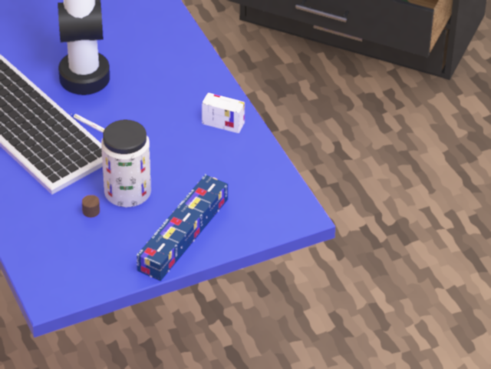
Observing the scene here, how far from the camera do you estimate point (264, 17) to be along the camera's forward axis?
4.571m

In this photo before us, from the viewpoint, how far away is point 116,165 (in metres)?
2.826

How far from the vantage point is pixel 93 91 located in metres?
3.087

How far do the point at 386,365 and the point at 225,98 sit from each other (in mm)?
1011

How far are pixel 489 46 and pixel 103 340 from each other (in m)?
1.371

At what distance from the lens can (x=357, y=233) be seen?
160.74 inches

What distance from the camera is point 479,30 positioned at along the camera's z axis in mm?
4608

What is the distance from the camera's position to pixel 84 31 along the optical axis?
3.002m

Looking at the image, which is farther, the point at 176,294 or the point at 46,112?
the point at 176,294

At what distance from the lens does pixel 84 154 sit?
2962mm

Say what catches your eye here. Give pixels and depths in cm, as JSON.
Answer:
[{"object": "box", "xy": [223, 113], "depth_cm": 300.6}, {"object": "pen", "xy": [87, 122], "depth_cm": 303.2}]

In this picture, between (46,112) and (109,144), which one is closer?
(109,144)

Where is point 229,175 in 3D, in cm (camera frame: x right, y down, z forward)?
(-2.8, -1.5, 295.2)

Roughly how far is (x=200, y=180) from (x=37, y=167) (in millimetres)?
279

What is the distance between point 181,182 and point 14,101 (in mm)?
345

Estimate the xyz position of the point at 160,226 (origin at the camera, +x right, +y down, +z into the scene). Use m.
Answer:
(-0.135, 0.067, 2.813)

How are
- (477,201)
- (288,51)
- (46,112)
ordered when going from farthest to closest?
(288,51), (477,201), (46,112)

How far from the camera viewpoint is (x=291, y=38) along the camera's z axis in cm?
457.7
